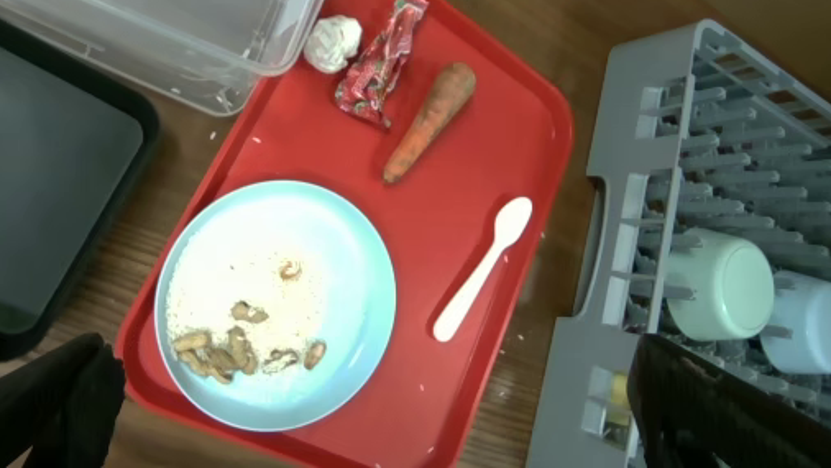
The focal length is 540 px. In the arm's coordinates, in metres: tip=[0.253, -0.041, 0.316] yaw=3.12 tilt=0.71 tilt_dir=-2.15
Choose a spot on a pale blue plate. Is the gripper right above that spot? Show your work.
Pale blue plate: pixel (260, 404)
Spot straight below the gripper: (190, 271)
Gap right in the picture ~ 0.055 m
Gap up in the picture ~ -0.098 m
Picture right, in the arm's axes = (cos(yaw), sin(yaw)) = (cos(3.12), sin(3.12)) = (-1.000, 0.022)
Picture up, in the arm's axes = (-sin(yaw), cos(yaw)) = (-0.022, -1.000)
Move = gap right * picture right + gap up * picture up = 0.055 * (-1.000, 0.022) + (-0.098) * (-0.022, -1.000) = (-0.053, 0.099) m
Goal = tip + move = (0.253, -0.041) + (-0.053, 0.099) = (0.200, 0.058) m
Distance to move = sqrt((-0.053)**2 + 0.099**2) = 0.112 m
Lined up (within 0.02 m)? 0.112 >= 0.02, so no
